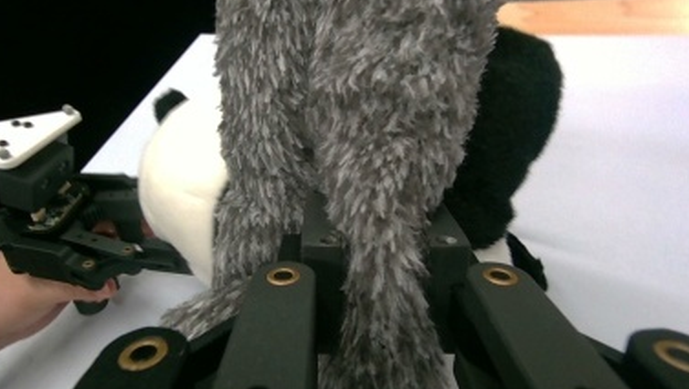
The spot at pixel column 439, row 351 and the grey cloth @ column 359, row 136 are 4.7 cm apart.
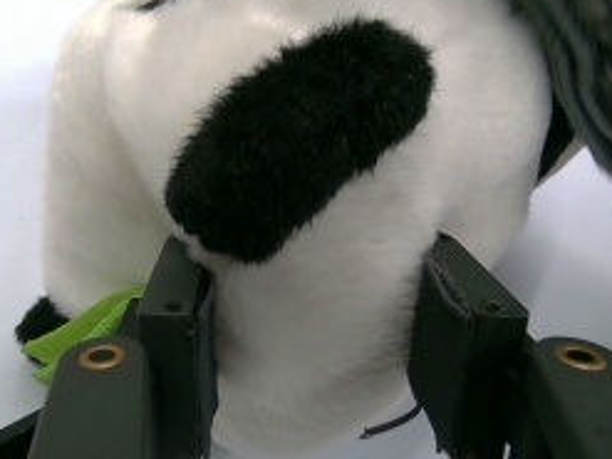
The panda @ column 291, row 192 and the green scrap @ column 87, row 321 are 5.8 cm apart.
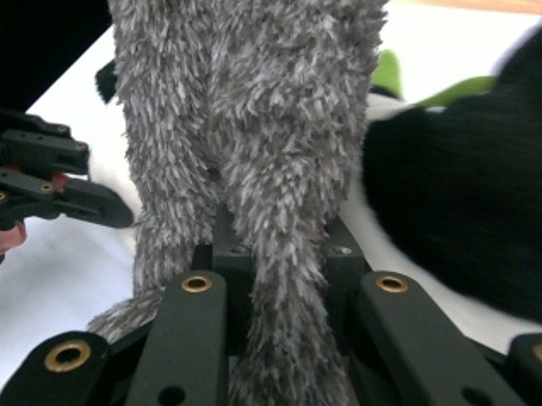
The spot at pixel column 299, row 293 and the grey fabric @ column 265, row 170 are 2.8 cm apart.
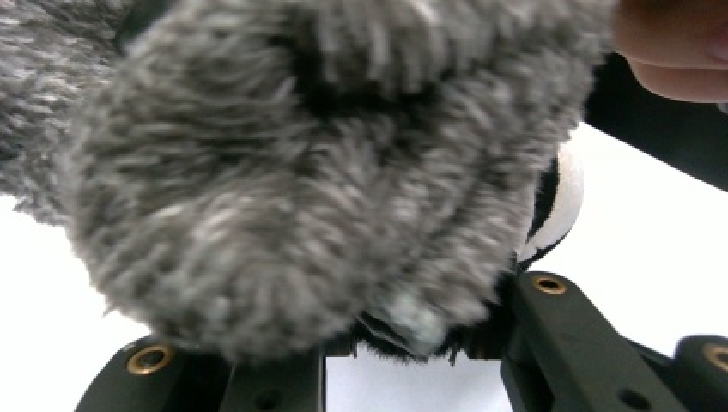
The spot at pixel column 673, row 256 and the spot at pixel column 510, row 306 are 31.1 cm apart.
